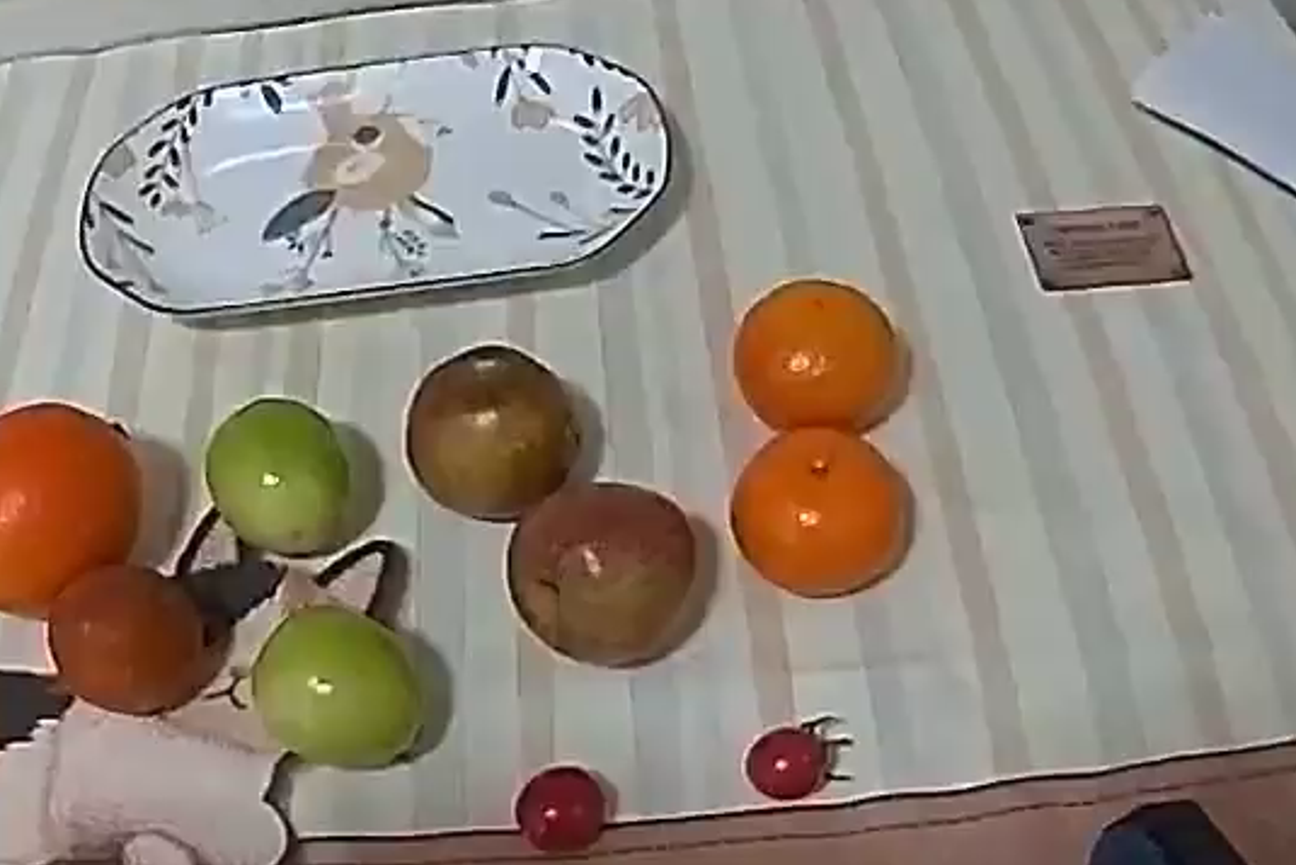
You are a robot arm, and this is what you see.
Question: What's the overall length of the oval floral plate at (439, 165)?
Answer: 28.1 cm.

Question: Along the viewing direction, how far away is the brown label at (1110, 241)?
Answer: 64.3 cm.

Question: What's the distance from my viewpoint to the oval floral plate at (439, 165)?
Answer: 71.7 cm.

